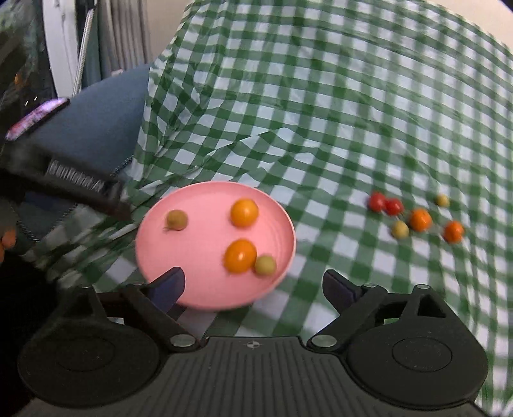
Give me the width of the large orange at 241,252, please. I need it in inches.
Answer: 1.4 in.
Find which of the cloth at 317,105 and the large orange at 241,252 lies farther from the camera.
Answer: The cloth.
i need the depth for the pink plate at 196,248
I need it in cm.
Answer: 30.0 cm.
